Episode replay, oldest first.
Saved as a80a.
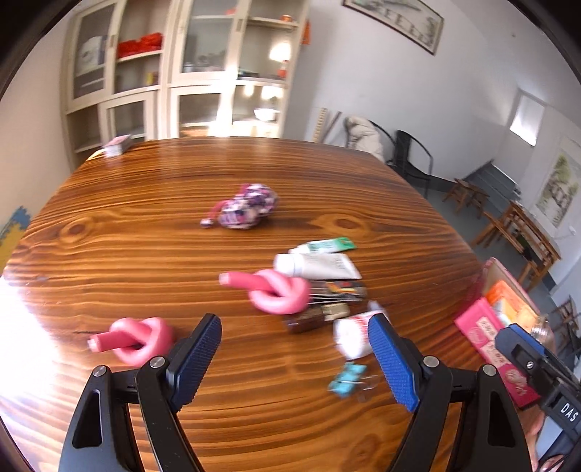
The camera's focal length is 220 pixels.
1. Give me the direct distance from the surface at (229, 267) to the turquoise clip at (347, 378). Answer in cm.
17.2 cm.
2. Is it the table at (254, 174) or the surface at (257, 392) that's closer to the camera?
The surface at (257, 392).
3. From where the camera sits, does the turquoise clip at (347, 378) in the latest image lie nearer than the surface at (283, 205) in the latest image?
Yes.
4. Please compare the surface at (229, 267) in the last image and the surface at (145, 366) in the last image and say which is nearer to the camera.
The surface at (145, 366) in the last image.
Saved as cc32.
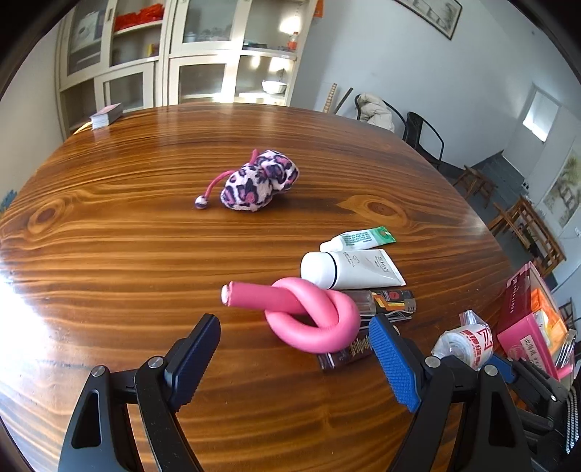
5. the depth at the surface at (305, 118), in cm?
47.3 cm.
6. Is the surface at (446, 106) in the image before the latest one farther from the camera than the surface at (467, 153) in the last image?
No.
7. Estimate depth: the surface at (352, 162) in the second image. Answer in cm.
34.6 cm.
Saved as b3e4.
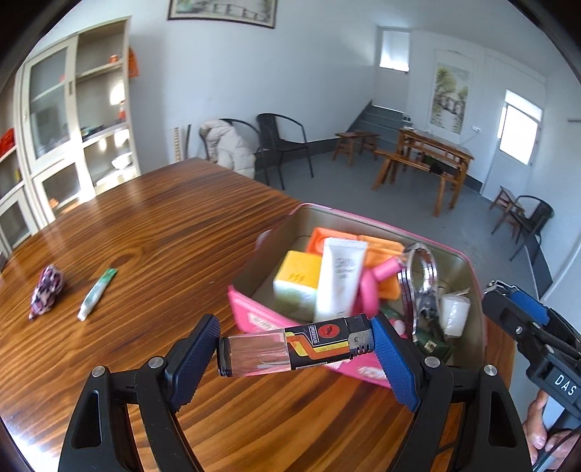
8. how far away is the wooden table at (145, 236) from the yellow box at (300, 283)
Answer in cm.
30.2 cm.
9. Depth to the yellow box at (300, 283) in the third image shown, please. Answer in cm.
19.1 cm.
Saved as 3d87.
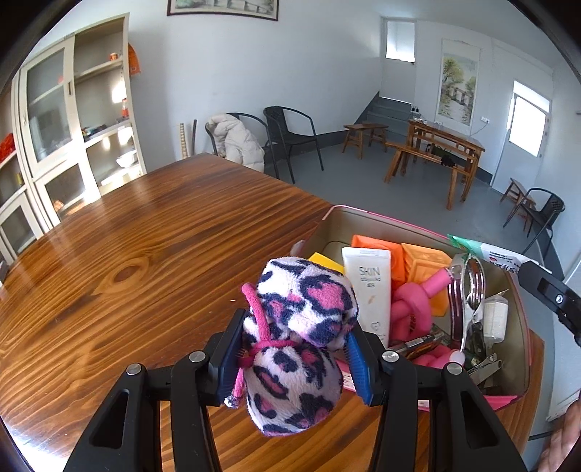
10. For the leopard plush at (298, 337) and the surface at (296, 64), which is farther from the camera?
The surface at (296, 64).
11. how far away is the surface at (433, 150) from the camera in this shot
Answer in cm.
291.1 cm.
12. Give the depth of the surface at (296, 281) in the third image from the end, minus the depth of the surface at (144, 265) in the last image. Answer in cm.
-12.2 cm.
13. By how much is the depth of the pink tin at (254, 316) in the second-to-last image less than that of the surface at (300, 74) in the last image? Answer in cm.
185.9 cm.
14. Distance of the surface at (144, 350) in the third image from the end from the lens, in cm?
11.4 cm.
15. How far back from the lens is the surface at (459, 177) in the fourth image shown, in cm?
262.8 cm.
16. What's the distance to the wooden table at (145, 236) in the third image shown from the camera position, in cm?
32.8 cm.
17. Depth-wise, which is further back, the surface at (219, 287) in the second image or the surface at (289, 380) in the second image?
The surface at (219, 287) in the second image.
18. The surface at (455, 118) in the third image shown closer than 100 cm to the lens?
No.
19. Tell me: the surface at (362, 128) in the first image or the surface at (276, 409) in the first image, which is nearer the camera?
The surface at (276, 409) in the first image.
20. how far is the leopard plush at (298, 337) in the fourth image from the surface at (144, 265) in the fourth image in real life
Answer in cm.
27.5 cm.
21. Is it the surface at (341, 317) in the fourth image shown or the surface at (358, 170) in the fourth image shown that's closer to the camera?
The surface at (341, 317) in the fourth image shown.
